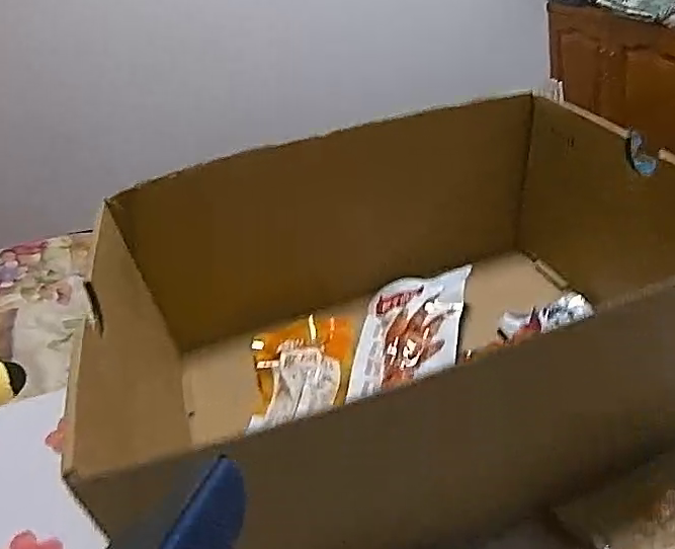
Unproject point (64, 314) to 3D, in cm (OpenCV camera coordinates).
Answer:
(-51.1, 6.9, 107.4)

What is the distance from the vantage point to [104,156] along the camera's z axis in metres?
1.991

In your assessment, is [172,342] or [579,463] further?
[172,342]

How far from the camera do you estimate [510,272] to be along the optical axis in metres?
0.445

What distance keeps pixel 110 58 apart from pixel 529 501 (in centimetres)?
197.0

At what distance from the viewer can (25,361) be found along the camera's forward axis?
930mm

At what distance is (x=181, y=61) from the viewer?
1916mm

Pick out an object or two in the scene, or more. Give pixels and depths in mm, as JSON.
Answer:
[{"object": "box", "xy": [421, 468], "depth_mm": 215}]

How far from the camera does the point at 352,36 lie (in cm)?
202.1

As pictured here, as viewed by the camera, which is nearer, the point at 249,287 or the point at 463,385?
the point at 463,385

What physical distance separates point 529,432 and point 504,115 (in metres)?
0.264

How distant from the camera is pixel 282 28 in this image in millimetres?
1950

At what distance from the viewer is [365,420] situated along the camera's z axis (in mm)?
193

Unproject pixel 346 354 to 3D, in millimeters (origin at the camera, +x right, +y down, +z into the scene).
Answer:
(5, 49, 384)

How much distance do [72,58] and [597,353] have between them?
6.588ft

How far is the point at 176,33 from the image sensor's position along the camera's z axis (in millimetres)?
1872

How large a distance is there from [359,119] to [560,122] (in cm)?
183.7

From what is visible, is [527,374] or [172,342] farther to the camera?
[172,342]
